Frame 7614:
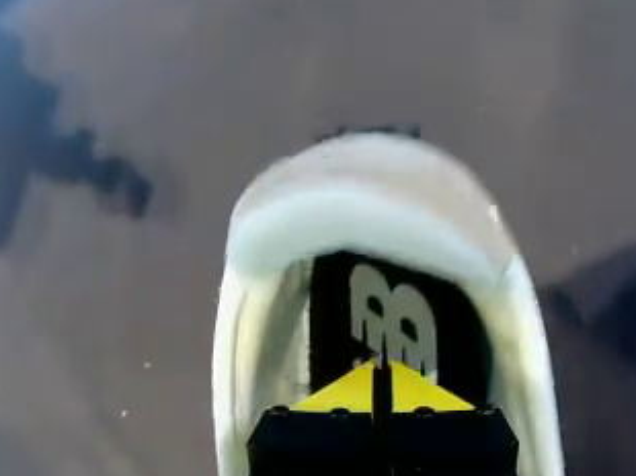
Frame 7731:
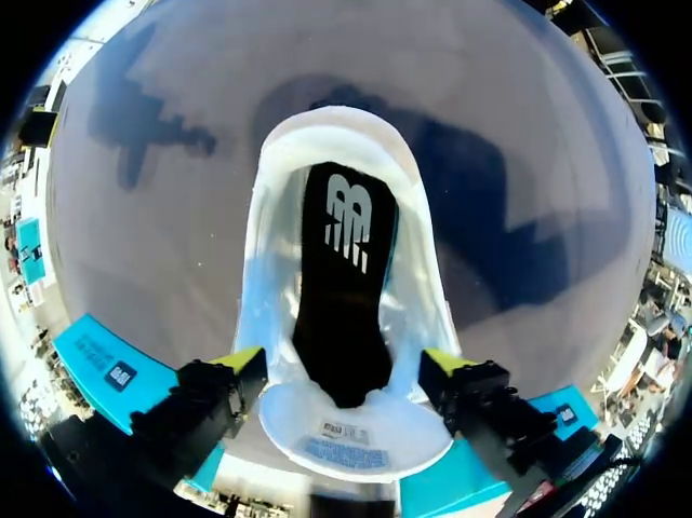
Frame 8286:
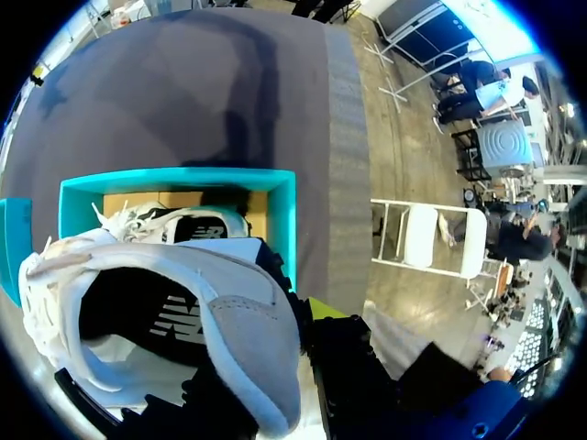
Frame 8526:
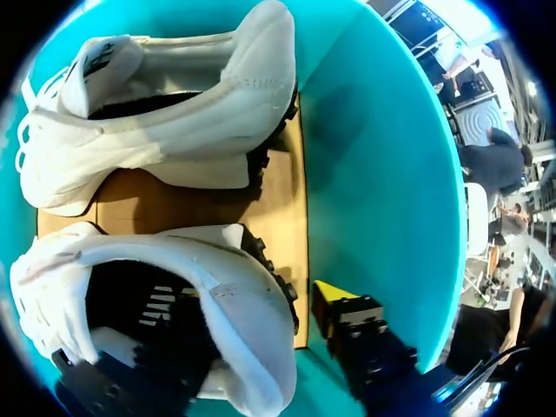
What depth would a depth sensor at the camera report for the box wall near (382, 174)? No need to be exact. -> 8cm
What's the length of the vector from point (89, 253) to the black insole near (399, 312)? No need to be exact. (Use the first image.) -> 18cm
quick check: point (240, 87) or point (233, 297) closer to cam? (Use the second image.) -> Point (240, 87)
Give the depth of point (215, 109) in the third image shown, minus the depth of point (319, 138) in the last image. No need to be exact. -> 18cm
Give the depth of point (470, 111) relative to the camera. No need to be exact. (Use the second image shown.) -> 14cm
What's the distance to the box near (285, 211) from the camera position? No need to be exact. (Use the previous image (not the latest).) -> 24cm
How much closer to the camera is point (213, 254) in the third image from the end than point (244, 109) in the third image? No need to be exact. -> 15cm
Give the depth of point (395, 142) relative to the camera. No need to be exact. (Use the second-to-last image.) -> 145cm
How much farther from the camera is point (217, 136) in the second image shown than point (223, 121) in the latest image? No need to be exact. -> 8cm
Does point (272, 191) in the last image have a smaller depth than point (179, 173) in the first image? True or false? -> True
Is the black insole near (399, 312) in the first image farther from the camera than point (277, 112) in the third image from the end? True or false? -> False
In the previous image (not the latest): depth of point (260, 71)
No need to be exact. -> 34cm
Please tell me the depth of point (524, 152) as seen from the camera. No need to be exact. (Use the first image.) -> 17cm
